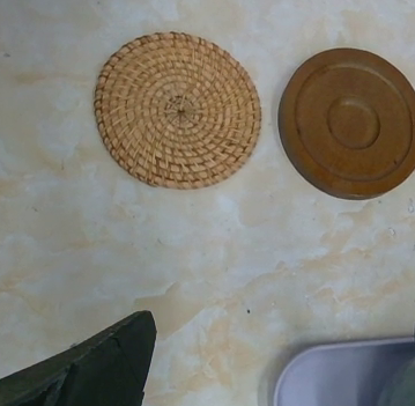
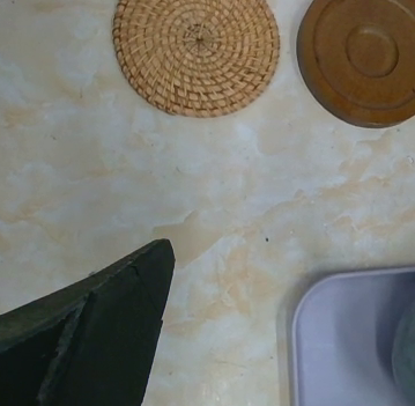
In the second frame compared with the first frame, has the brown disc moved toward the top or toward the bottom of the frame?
Toward the top.
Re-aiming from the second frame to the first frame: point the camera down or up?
Up.
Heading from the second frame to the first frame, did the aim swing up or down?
Up.
